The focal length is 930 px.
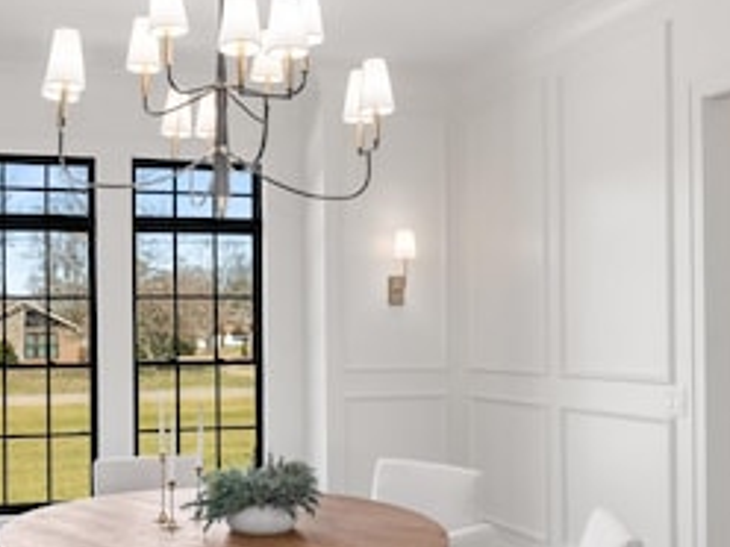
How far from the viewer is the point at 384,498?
149 inches

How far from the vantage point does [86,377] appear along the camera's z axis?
5.05 m

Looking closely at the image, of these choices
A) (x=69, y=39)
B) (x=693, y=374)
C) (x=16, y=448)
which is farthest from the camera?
(x=16, y=448)

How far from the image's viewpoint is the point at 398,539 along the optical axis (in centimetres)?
276

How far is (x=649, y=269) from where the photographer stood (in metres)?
4.24

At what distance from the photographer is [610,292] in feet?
14.6

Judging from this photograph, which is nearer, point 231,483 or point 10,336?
point 231,483

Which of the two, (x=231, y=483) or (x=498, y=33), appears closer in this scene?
(x=231, y=483)

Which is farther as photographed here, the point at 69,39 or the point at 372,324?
the point at 372,324

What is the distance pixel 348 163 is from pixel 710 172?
2.04 m

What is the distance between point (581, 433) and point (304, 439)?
1628mm

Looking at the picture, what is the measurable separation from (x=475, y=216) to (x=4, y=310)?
2.69 m

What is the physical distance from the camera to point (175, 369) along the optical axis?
5.26 m

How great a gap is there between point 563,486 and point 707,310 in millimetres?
1237

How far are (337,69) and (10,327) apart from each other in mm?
2302

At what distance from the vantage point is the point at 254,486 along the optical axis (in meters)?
2.75

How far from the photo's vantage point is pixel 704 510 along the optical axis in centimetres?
388

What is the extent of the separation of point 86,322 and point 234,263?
0.94 metres

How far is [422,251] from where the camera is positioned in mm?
5549

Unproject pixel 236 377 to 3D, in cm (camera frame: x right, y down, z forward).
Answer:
(-77, 62, 544)

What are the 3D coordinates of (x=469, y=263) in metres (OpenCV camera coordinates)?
(0.57, -0.04, 5.52)

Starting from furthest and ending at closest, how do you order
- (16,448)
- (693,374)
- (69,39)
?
(16,448)
(693,374)
(69,39)

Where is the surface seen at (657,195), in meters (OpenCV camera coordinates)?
(1.21, -0.31, 4.22)
